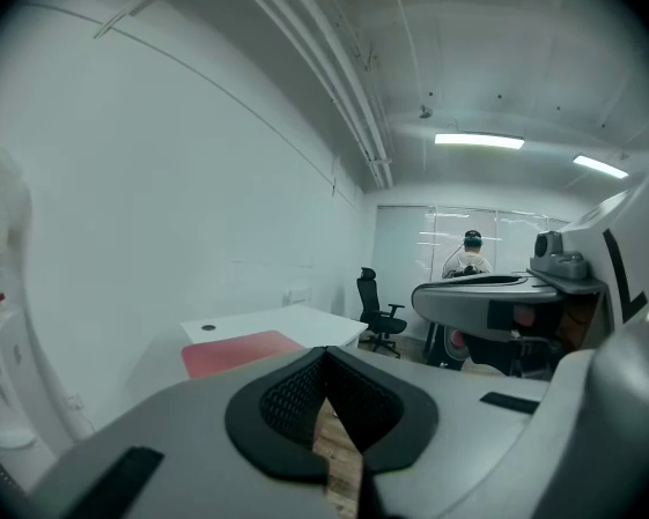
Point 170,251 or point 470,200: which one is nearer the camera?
Point 170,251.

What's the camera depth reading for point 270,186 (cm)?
About 122.5 centimetres.

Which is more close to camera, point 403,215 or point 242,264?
Point 242,264.

